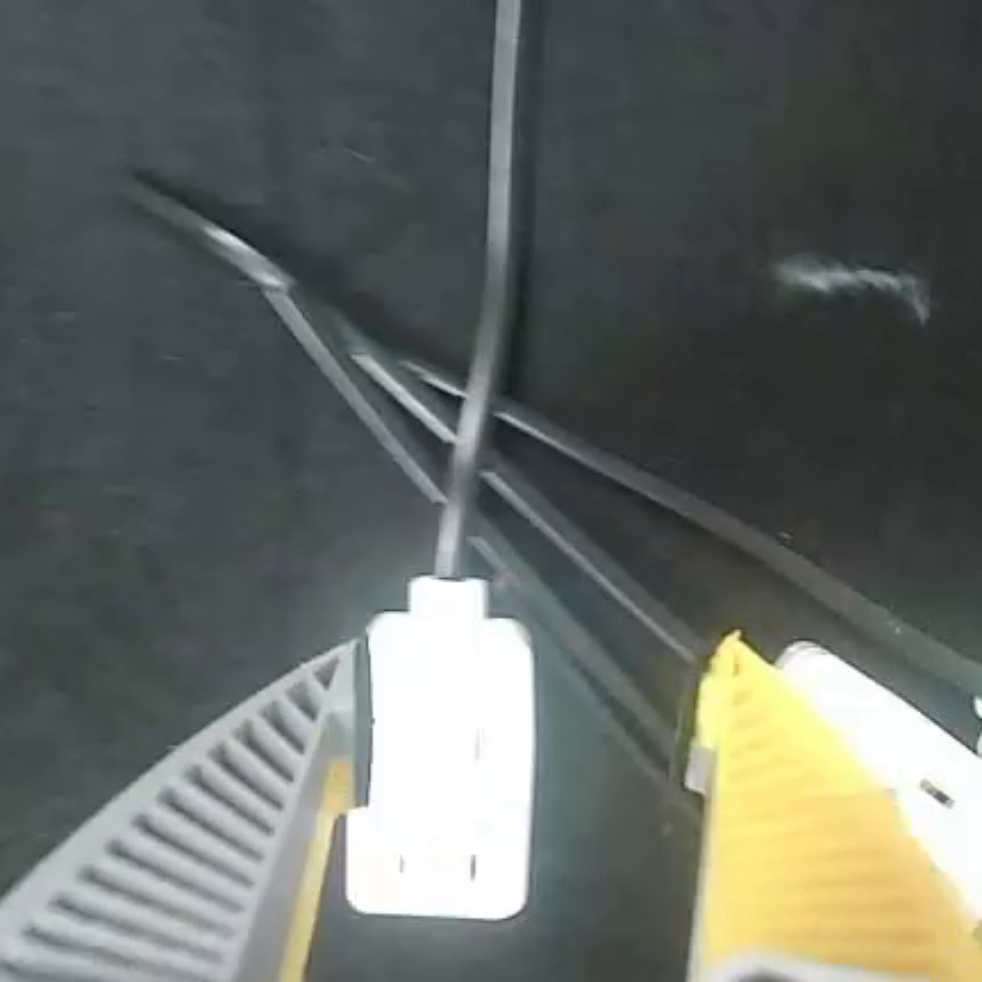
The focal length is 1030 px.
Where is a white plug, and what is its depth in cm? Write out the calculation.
Position in the image: (439, 830)
Edges: (434, 914), (452, 580)
Span in the image = √((452 − 434)² + (914 − 580)²) = 334 px
Physical span ≈ 4.9 cm
Depth = focal length × physical span / span in the image = 1030 × 4.9 / 334 = 15.1 cm
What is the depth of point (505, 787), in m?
0.149
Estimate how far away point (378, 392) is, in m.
0.164
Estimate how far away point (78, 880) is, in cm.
8.8
